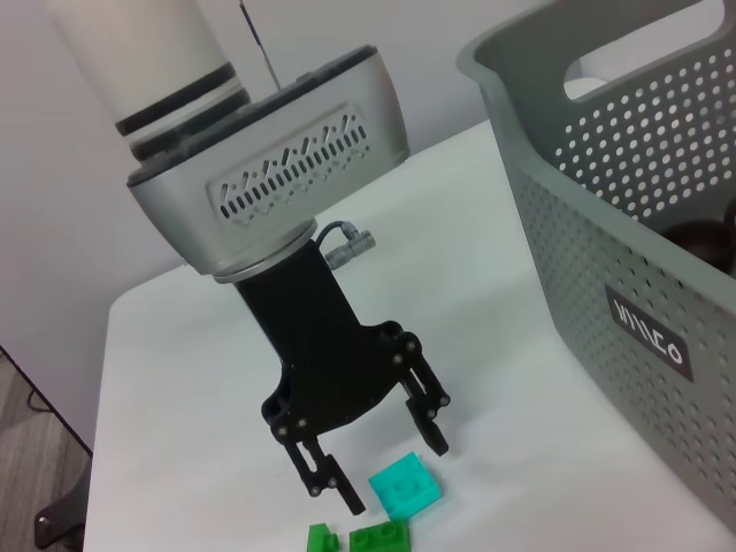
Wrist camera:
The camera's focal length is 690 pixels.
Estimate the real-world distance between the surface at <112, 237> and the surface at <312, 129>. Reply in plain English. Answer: It comes to 54.0 cm.
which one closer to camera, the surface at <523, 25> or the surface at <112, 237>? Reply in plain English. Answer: That's the surface at <523, 25>.
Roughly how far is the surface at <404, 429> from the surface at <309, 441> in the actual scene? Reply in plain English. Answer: The distance is about 10.4 cm.
